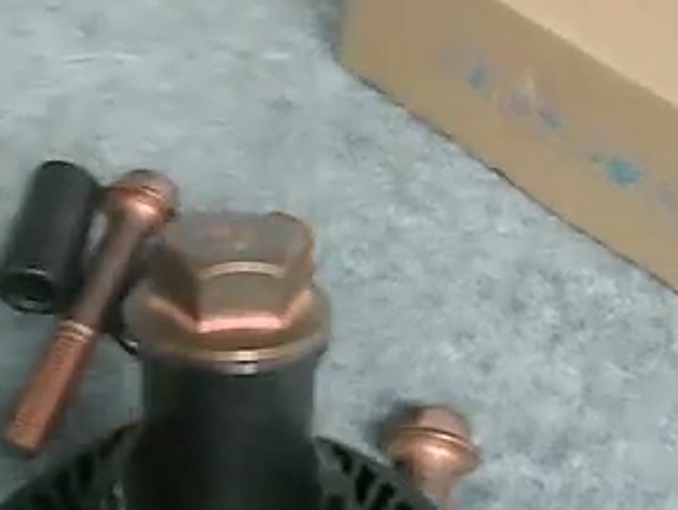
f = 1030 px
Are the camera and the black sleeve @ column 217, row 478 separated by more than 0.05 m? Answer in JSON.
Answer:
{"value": true}
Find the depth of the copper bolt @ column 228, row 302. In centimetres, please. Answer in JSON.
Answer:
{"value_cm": 10.6}
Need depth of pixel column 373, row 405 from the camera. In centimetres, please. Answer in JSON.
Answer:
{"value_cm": 23.6}
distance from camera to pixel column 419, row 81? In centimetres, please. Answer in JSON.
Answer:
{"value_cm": 28.9}
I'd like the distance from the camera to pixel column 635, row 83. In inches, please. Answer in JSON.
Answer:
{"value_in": 9.5}
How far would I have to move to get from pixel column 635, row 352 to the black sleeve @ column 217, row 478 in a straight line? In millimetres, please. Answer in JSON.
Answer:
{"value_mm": 171}
